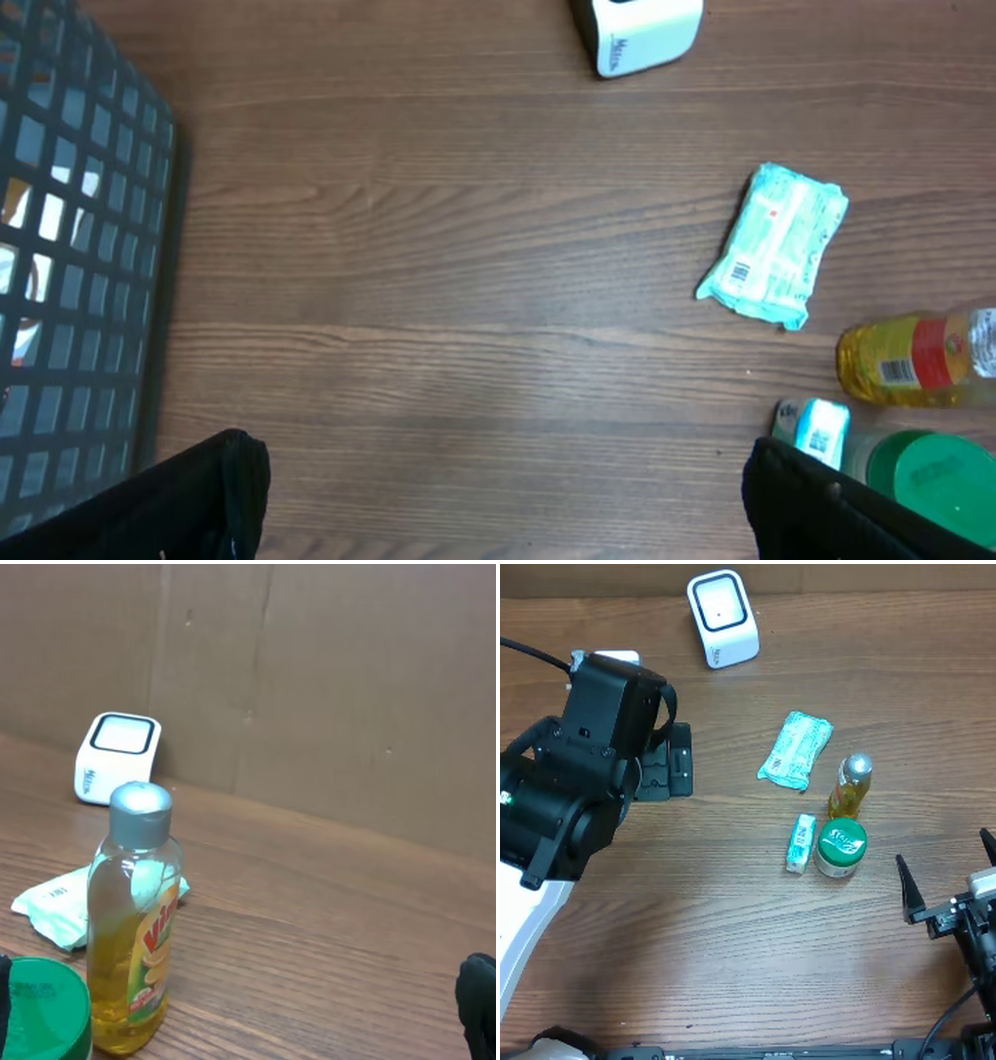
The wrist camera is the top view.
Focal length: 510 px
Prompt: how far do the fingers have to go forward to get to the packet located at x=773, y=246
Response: 11.4 inches more.

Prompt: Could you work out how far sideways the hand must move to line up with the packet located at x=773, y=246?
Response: 8.3 inches to the right, more or less.

